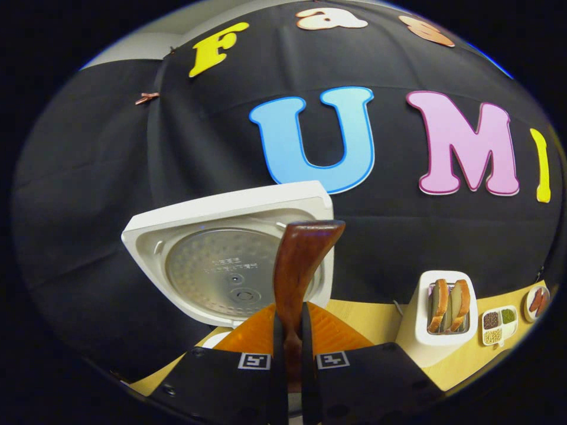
Question: How far is the spot at pixel (243, 301) from the spot at pixel (240, 319)? In meters, please. Format: JSON
Answer: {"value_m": 0.053}

Question: Answer this for the image: the spot at pixel (143, 304) closer to the camera than the wooden spoon @ (299, 260)? Format: JSON
Answer: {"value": false}

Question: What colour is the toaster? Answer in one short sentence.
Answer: The toaster is white.

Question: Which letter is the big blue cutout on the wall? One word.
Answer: U

Question: Are the camera and the spot at pixel (330, 306) more than 1 m apart? Format: JSON
Answer: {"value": false}

Question: At what distance from the camera does the spot at pixel (243, 301) appear? In meters, please. Format: JSON
Answer: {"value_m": 0.238}

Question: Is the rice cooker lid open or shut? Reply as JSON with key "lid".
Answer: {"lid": "open"}

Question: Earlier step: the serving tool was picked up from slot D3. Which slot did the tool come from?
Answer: Slot D3

